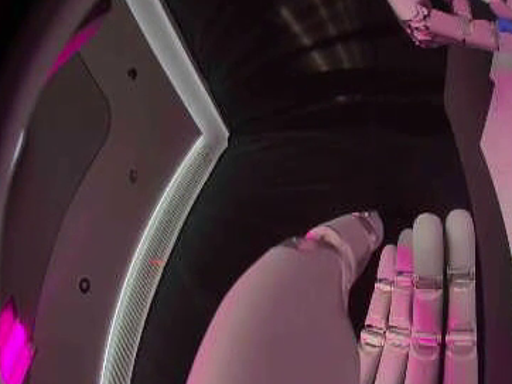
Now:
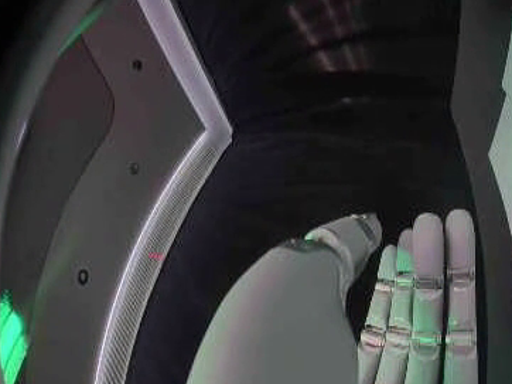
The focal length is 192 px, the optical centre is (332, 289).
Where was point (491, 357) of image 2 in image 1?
[488, 341]
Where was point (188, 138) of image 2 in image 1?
[186, 142]
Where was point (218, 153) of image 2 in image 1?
[215, 156]
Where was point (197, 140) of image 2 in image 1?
[194, 145]
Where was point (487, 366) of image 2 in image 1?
[484, 349]
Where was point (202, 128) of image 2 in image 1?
[199, 132]
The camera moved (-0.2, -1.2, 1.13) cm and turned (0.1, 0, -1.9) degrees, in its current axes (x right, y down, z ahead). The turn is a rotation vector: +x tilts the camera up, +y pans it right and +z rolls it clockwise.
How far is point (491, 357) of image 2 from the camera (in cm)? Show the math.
Same point in image 1: (488, 341)
Lens distortion: too large to triangulate
Depth ~ 25.3 cm
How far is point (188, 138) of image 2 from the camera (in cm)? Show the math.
Same point in image 1: (186, 142)
Lens distortion: too large to triangulate
Depth ~ 122.9 cm
